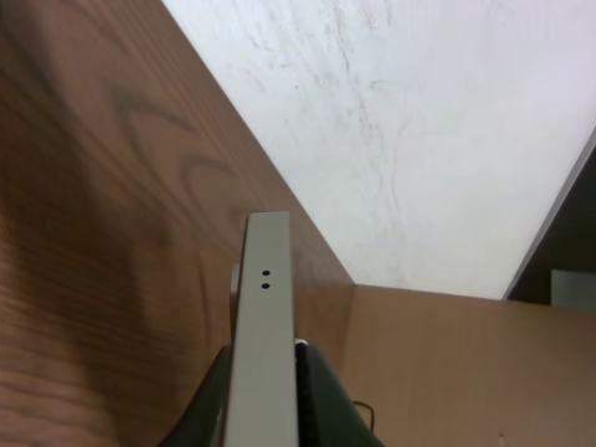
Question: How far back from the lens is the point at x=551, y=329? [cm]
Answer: 90.5 centimeters

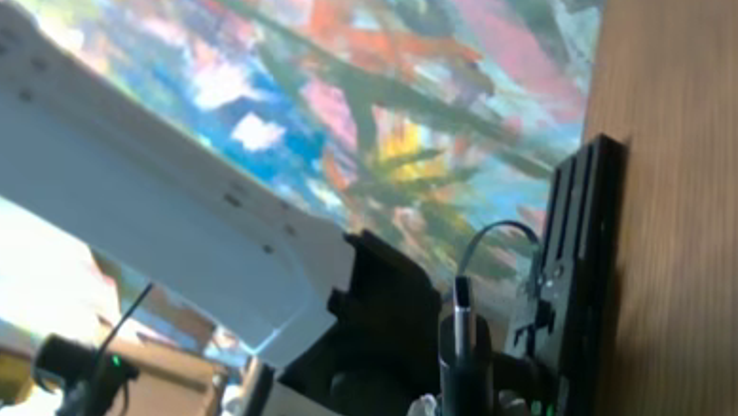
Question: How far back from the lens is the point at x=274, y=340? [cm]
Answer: 30.7 centimeters

